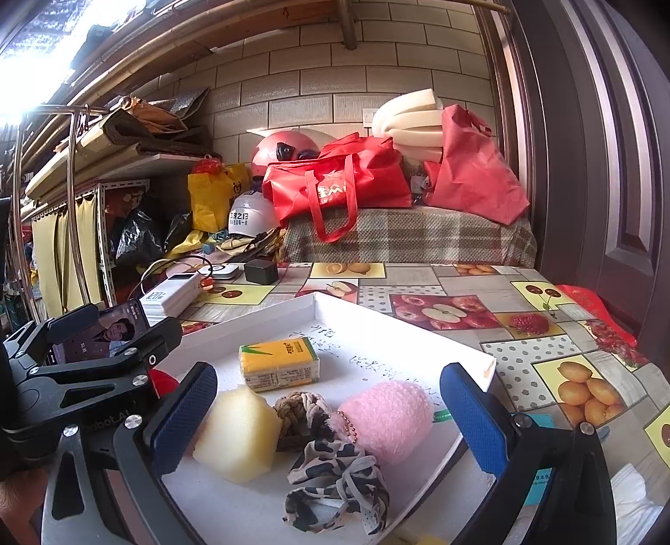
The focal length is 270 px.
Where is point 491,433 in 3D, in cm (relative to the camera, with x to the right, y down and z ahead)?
(5.0, 5.0, 6.2)

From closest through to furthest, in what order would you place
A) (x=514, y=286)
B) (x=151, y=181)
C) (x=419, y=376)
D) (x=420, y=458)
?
1. (x=420, y=458)
2. (x=419, y=376)
3. (x=514, y=286)
4. (x=151, y=181)

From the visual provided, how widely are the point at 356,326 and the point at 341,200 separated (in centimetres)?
43.3

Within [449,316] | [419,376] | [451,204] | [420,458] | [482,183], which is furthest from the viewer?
[451,204]

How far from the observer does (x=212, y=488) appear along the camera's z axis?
0.12 meters

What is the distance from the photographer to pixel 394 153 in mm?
689

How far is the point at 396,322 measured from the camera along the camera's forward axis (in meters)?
0.28

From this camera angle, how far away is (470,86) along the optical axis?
0.81 m

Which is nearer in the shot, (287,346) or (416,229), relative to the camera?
(287,346)

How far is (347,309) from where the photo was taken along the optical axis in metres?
0.32

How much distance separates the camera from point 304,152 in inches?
31.64

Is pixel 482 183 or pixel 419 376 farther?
pixel 482 183

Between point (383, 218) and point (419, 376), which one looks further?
point (383, 218)

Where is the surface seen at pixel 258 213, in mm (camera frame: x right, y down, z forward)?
(-249, -195, 836)

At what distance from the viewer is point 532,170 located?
62.0 cm

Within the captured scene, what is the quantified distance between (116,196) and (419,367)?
3.927 feet

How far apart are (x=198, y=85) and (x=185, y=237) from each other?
802mm

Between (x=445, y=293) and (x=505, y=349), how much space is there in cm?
18.9

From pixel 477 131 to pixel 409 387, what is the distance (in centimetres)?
74.4

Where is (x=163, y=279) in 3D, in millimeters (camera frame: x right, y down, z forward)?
(-666, 20, 881)

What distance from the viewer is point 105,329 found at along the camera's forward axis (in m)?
0.23

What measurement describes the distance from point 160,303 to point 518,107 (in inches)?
42.53

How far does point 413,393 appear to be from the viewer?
0.17 metres
